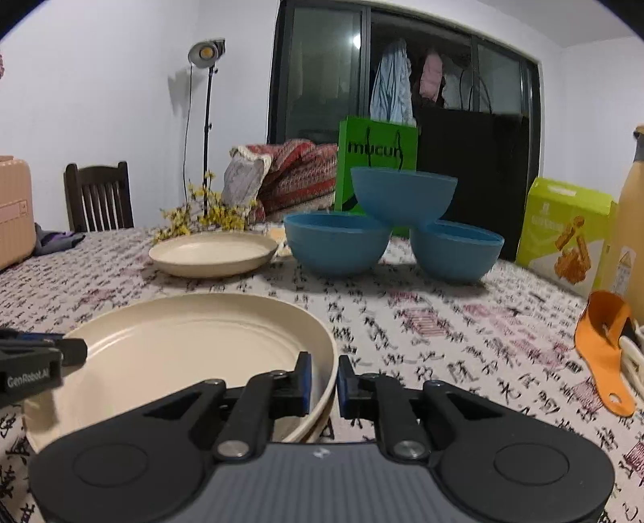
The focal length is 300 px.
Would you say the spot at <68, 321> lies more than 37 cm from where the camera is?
No
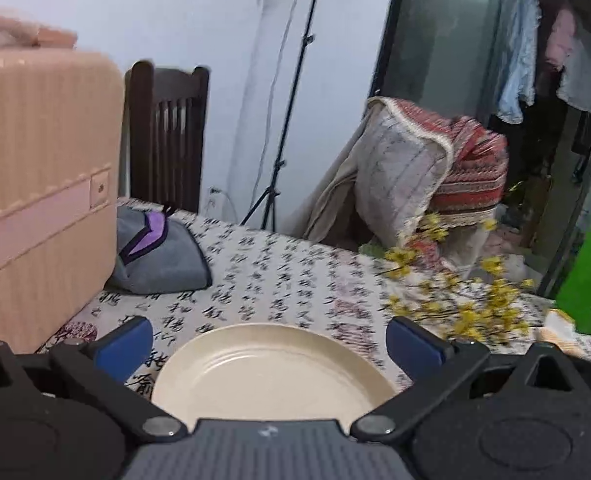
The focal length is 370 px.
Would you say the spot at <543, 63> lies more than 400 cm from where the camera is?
No
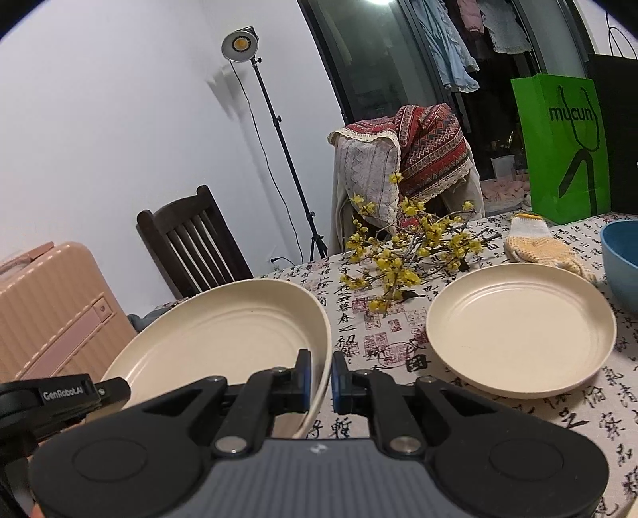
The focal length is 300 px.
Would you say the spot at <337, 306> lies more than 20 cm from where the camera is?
Yes
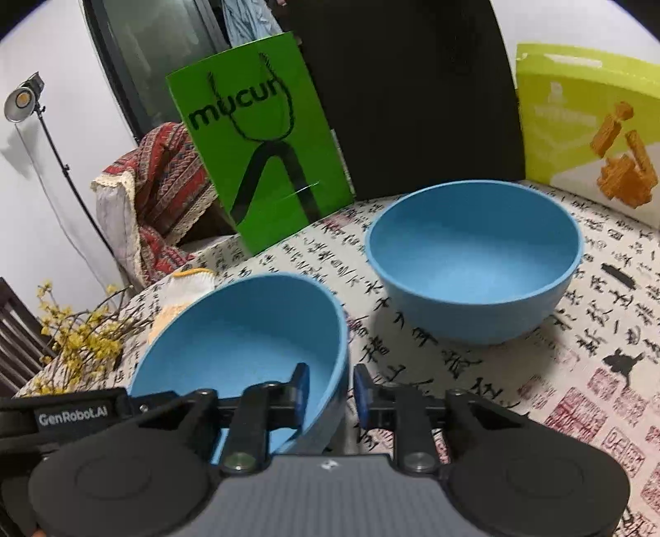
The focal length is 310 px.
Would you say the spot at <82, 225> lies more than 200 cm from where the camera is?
No
